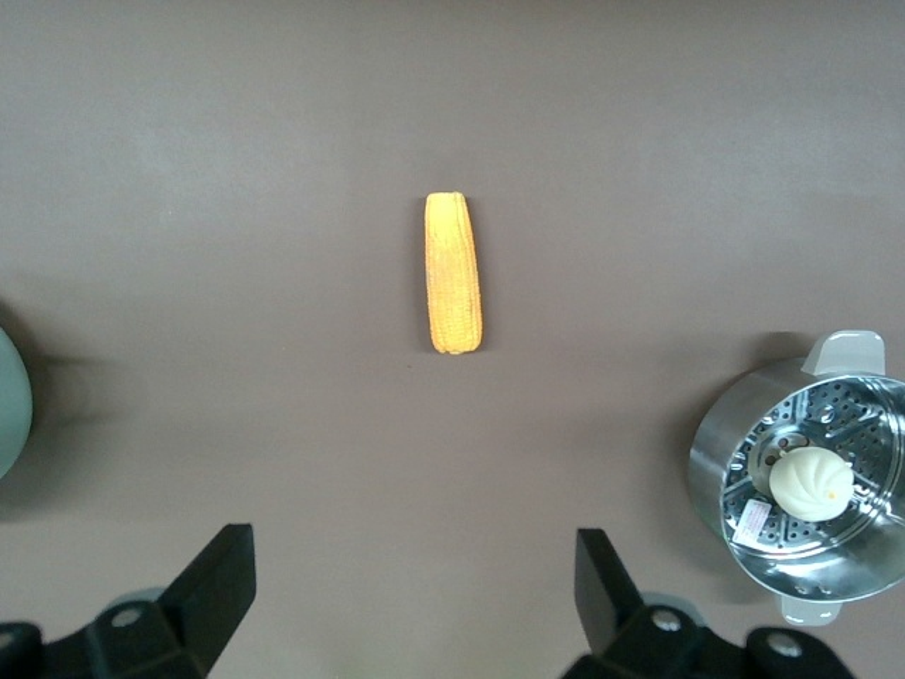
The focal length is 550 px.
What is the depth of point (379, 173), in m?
0.537
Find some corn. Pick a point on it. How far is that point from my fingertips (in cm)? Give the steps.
Where the fingertips would meet: pixel (420, 541), depth ~ 16.4 cm
Corn: pixel (454, 293), depth ~ 51.7 cm
Ahead = object depth - fingertip depth = 51.7 - 16.4 = 35.3 cm
Right of the fingertips ~ 0.9 cm
Down from the fingertips ~ -10.5 cm
Straight-line distance = sqrt(ahead**2 + right**2 + down**2) = sqrt(35.3**2 + 0.9**2 + (-10.5)**2) = 36.8 cm
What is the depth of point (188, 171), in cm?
53.3
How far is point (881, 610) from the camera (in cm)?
63.8
